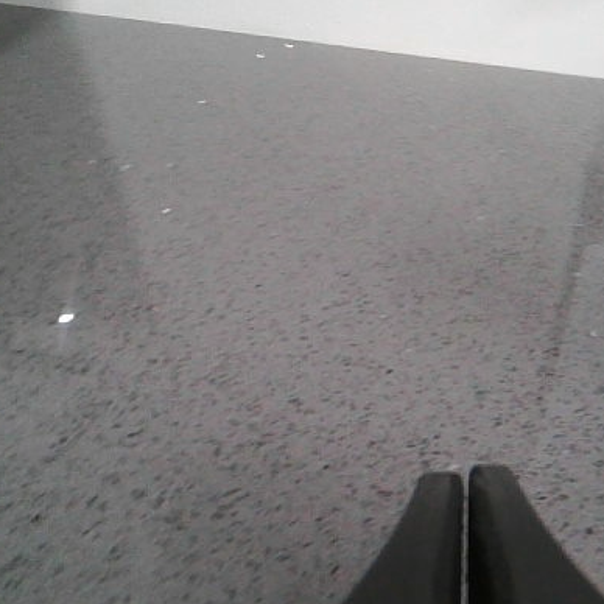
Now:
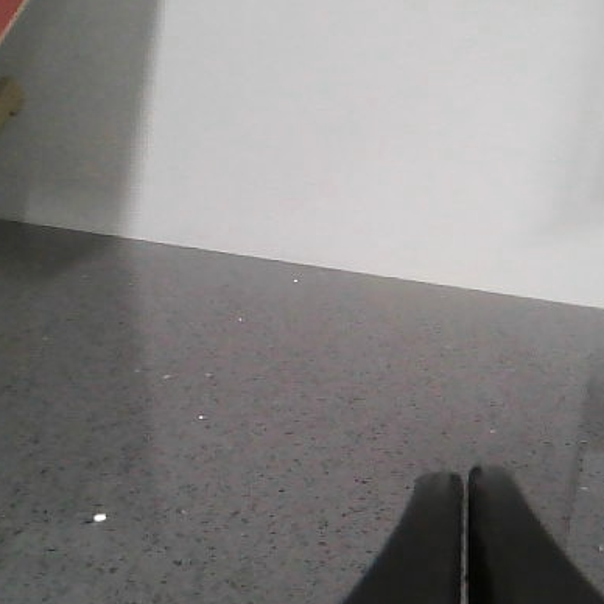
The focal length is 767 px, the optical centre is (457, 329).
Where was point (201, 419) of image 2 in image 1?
[166, 212]
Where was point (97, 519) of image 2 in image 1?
[63, 319]
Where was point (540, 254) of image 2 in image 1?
[533, 18]
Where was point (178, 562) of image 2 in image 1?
[152, 360]
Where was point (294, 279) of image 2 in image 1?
[260, 54]
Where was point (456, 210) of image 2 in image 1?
out of view
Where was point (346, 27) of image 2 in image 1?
out of view
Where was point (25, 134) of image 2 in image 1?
out of view
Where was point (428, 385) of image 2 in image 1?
[412, 169]
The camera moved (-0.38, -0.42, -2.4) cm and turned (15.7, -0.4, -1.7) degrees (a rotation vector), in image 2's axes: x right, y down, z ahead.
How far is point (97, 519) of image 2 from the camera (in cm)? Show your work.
Match in image 1: (63, 319)
Lens distortion: small
With the camera's turn undone = (63, 319) rotated by (-15.7, 0.4, 1.7) degrees = (54, 521)
Shift in x = 54 - 97 = -43 px
Pixels from centre = 54 - 457 = -403 px
Depth = (focal length · move right - pixels from centre · move ahead) / shift = (767 · (-0.38) - (-403) · (-2.4)) / (-43) = (-291.46 - 967.2) / (-43) = -1258.66 / (-43) = 29.3 cm
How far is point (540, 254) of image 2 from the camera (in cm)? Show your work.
Match in image 1: (533, 18)
Lens distortion: small
With the camera's turn undone = (533, 18) rotated by (-15.7, 0.4, 1.7) degrees = (539, 245)
Shift in y = 245 - 254 = -9 px, too small to triangulate
Depth by eye ≈ 68.7 cm
